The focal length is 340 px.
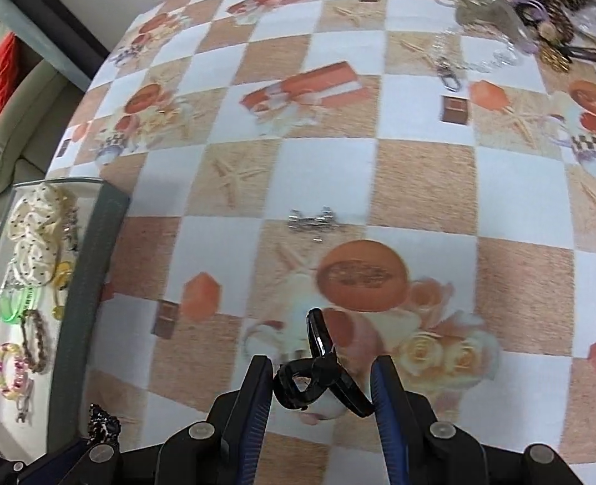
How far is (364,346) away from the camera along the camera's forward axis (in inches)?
6.96

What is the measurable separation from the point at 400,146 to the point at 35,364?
0.362 meters

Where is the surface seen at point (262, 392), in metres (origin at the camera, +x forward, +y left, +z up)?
(0.099, 0.012, -0.046)

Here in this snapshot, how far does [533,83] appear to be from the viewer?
20.0 cm

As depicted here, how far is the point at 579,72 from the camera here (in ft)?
0.628

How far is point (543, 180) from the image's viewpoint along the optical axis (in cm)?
17.6

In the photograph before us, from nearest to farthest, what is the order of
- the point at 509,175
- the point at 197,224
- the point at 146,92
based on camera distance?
the point at 509,175 < the point at 197,224 < the point at 146,92

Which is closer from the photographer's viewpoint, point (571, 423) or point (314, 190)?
point (571, 423)

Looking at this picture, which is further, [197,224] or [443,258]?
[197,224]

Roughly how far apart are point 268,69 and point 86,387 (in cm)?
30.8

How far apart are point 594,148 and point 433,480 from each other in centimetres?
24.8

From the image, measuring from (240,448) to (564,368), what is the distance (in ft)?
0.579

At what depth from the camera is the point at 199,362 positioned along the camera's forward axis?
202mm

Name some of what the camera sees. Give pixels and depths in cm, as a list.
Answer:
- desk [440,212]: 19.0 cm

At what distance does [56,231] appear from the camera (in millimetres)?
275

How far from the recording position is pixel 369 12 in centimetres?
26.9

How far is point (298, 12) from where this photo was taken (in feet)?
0.968

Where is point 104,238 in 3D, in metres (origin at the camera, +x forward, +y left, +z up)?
(0.246, 0.157, 0.007)
